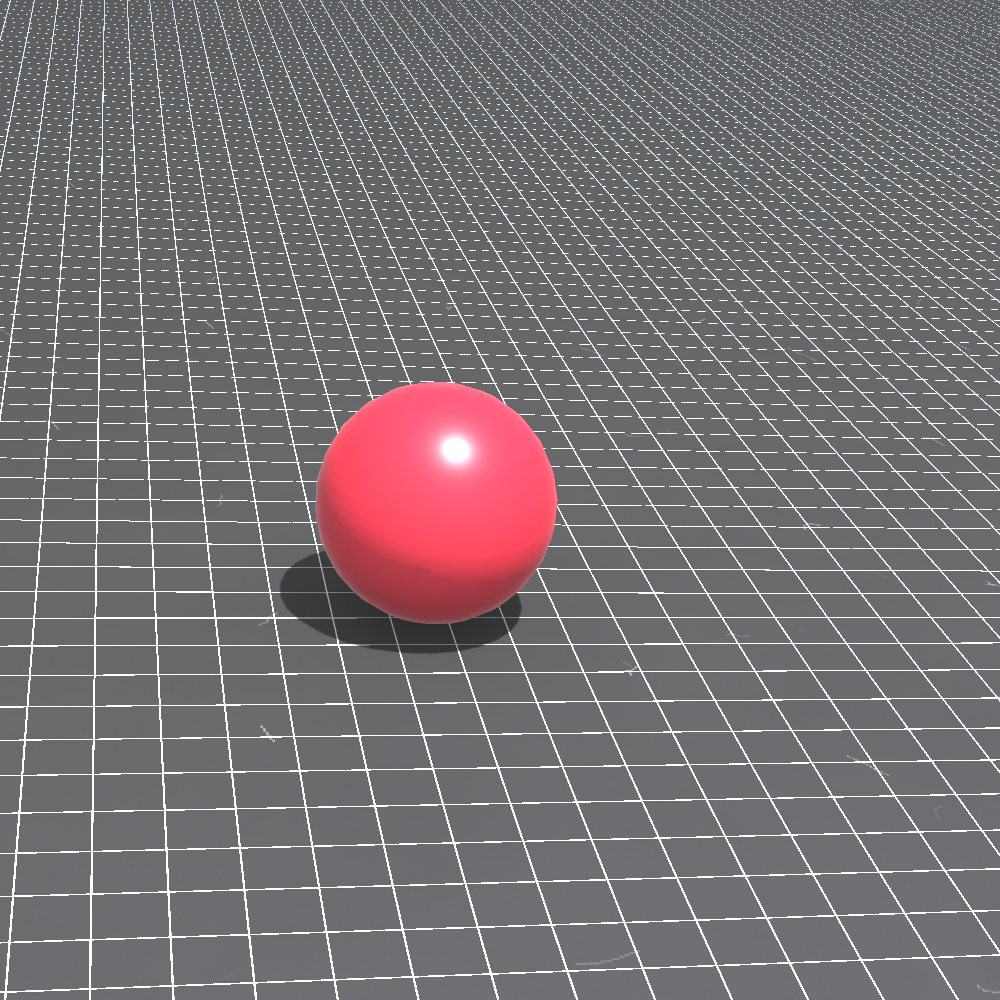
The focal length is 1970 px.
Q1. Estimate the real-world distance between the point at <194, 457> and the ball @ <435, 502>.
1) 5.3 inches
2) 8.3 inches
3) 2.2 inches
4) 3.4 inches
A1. 1

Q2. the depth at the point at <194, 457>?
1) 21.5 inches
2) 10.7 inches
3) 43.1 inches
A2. 1

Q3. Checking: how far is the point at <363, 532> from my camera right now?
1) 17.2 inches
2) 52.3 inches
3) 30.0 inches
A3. 1

